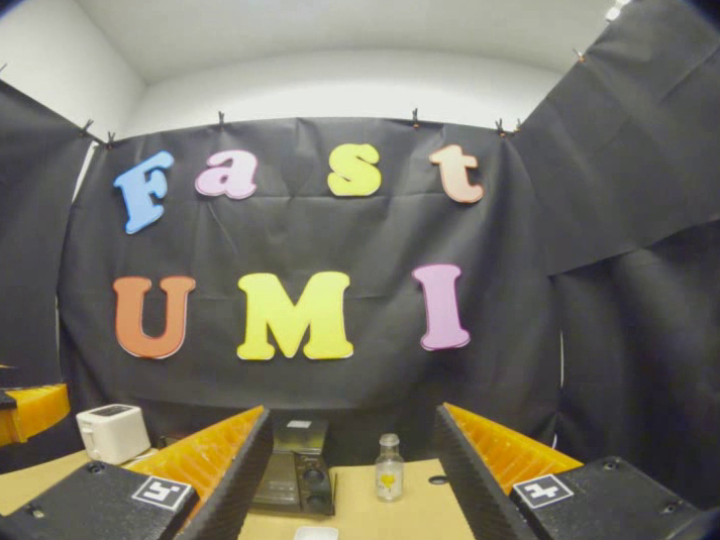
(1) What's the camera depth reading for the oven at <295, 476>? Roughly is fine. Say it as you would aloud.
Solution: Forty-eight centimetres.
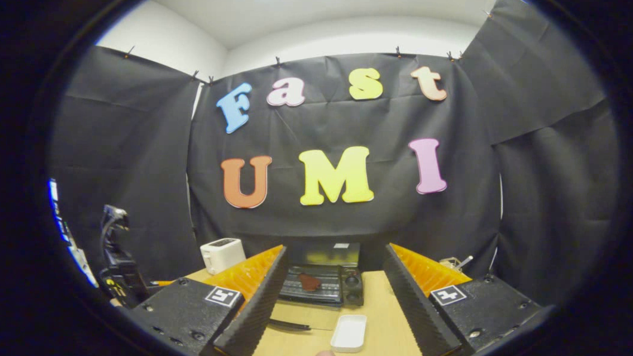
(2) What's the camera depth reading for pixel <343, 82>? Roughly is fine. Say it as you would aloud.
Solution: Ninety-nine centimetres.
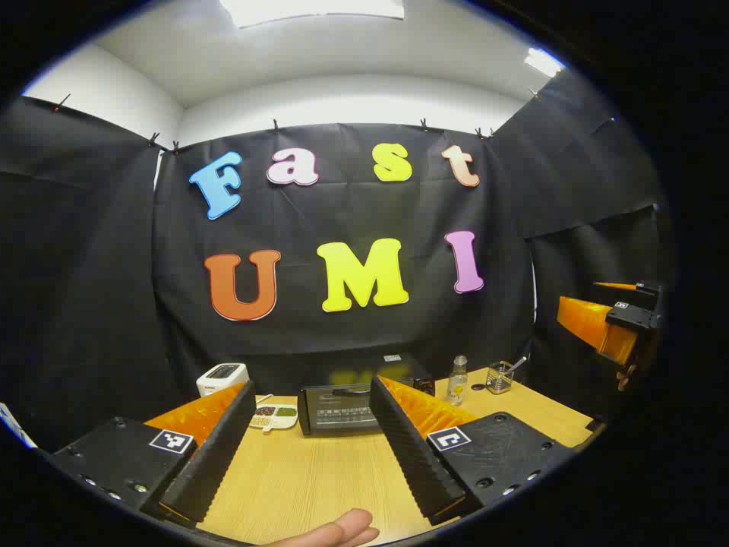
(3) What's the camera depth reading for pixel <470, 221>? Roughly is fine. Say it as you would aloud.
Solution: Ninety-seven centimetres.
